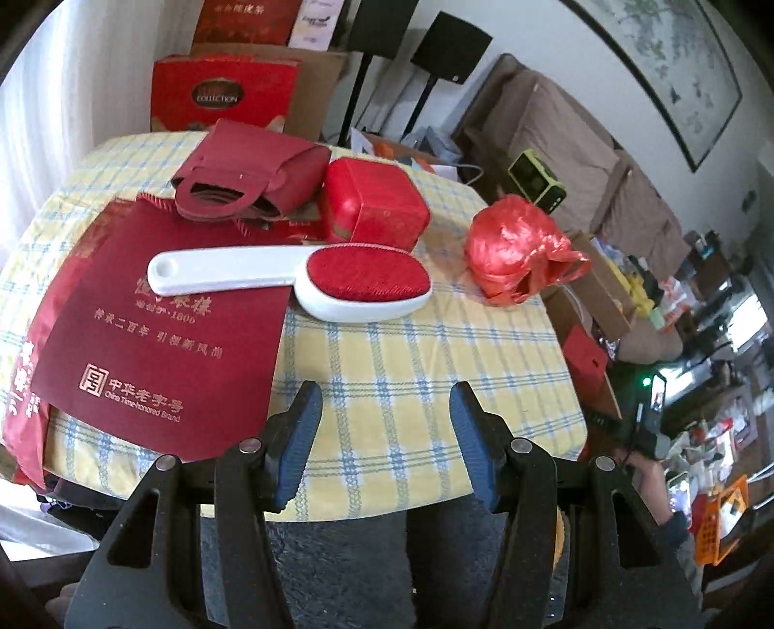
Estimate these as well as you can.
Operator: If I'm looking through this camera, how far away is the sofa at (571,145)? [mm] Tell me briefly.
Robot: Looking through the camera, the sofa at (571,145) is about 772 mm away.
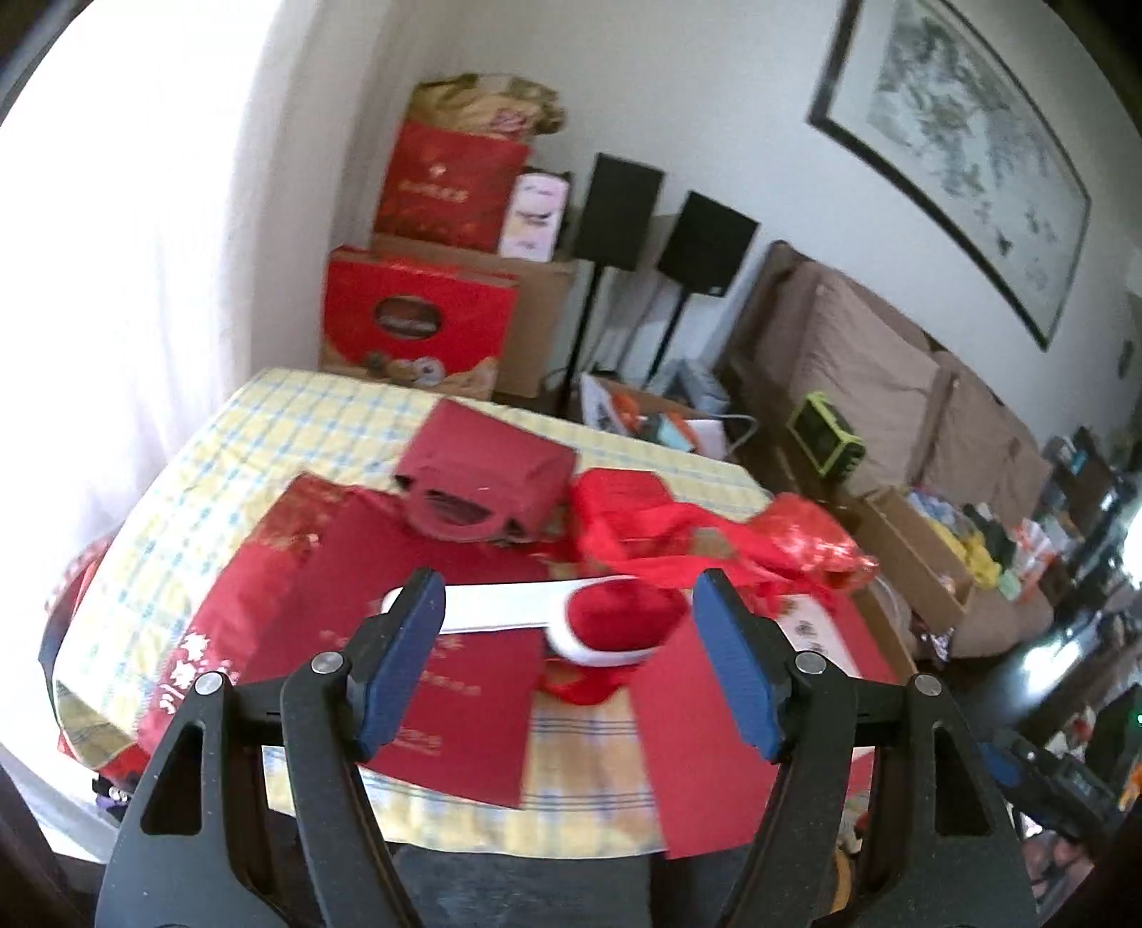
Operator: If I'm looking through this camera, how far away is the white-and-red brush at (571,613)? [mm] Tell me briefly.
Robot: Looking through the camera, the white-and-red brush at (571,613) is about 240 mm away.
